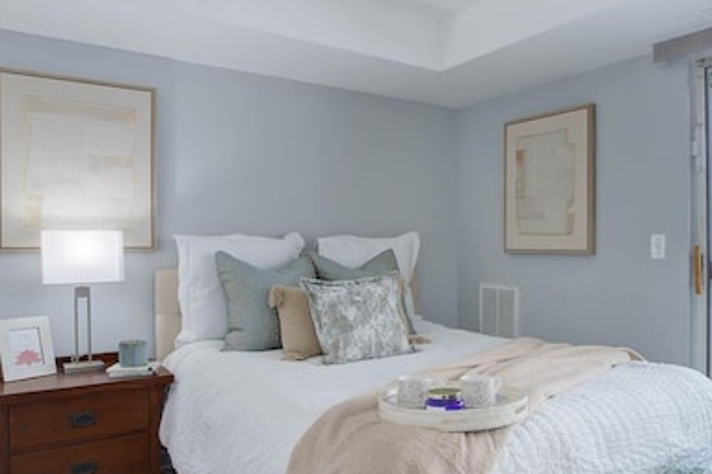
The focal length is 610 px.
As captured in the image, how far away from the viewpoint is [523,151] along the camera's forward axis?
12.4 ft

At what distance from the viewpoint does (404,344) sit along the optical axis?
2822mm

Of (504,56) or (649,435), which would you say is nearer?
(649,435)

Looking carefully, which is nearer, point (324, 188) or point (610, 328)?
point (610, 328)

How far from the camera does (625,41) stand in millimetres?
2882

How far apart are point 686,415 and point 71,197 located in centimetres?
290

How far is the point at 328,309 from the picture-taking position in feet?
9.00

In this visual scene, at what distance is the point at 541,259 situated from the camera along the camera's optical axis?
3671mm

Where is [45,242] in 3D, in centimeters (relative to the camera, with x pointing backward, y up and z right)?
(-288, -3, -131)

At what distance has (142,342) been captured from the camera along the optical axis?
2.97 metres

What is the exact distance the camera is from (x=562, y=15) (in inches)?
106

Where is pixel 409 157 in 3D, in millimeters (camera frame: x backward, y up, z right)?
(-4204, 544, 383)

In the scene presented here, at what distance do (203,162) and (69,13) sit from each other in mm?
938

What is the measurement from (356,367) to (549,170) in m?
1.82

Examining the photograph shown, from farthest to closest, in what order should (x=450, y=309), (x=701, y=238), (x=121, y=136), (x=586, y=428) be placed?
(x=450, y=309)
(x=121, y=136)
(x=701, y=238)
(x=586, y=428)

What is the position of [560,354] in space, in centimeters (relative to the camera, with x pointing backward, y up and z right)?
(-233, -46, 81)

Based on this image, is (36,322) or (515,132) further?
(515,132)

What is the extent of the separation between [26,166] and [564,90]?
2.82 meters

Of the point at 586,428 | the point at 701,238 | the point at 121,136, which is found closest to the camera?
the point at 586,428

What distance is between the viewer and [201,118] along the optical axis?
3.55 metres

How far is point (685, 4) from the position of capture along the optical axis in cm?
241

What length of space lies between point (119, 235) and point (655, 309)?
2.63m

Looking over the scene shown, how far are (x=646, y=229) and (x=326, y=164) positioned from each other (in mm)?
1941
